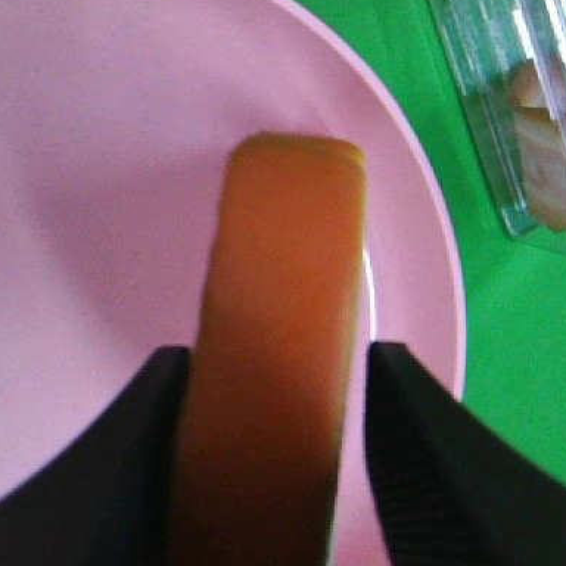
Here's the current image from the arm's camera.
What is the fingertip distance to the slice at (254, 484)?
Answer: 27 mm
